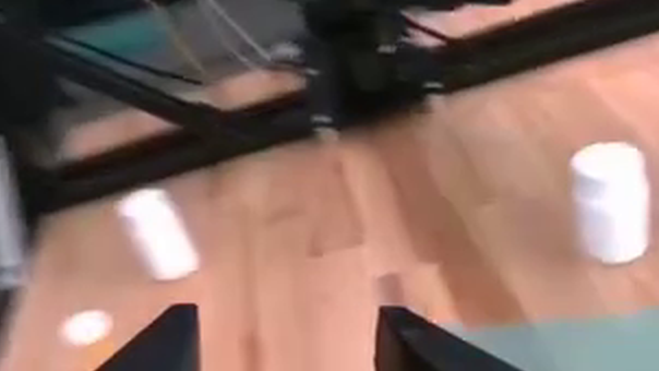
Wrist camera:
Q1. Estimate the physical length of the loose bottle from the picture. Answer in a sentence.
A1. That's around 8.0 cm.

